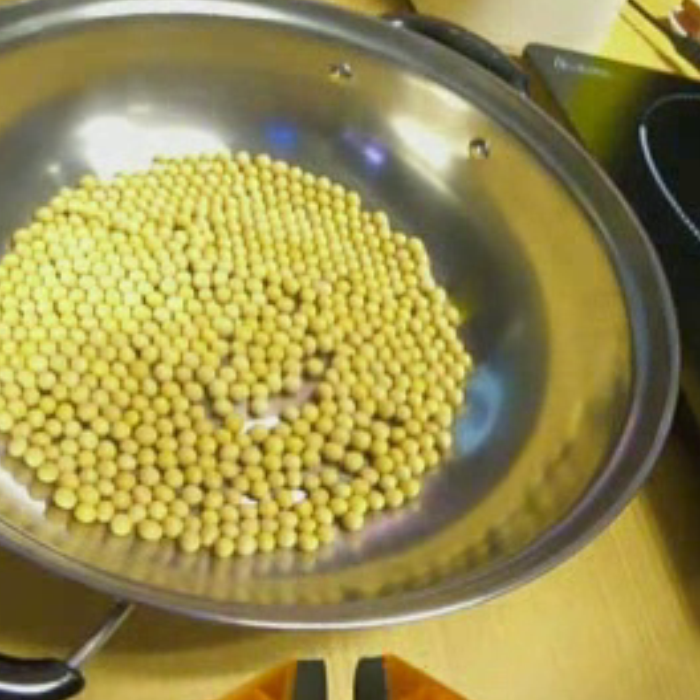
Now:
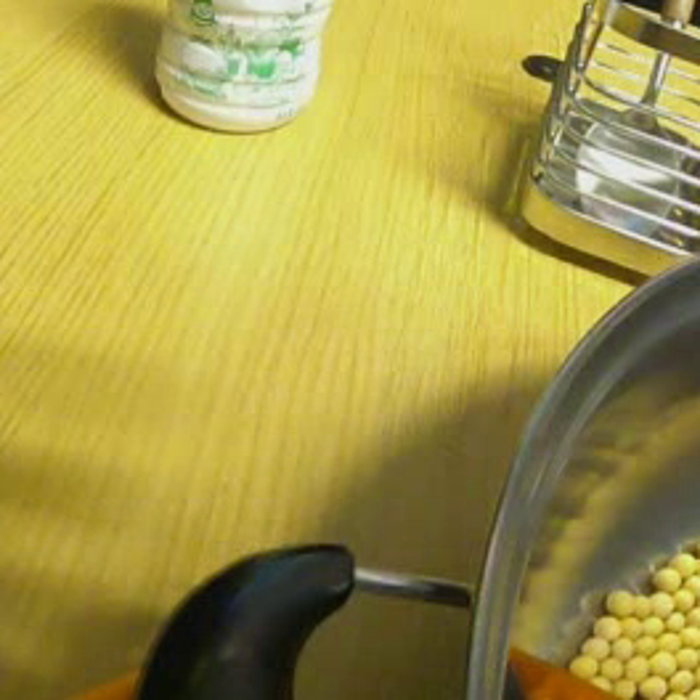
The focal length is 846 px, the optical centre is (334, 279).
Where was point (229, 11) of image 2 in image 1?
out of view
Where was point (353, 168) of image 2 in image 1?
out of view
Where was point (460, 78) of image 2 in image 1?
out of view
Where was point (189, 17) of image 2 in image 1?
out of view
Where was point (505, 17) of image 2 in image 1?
out of view
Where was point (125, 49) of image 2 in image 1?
out of view
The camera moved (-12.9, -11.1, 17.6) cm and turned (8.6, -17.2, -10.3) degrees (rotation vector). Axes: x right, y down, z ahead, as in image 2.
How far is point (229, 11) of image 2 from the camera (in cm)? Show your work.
In image 1: out of view, so can't triangulate
Estimated depth ≈ 27.2 cm
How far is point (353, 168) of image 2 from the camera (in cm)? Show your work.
In image 1: out of view, so can't triangulate
Estimated depth ≈ 31.1 cm
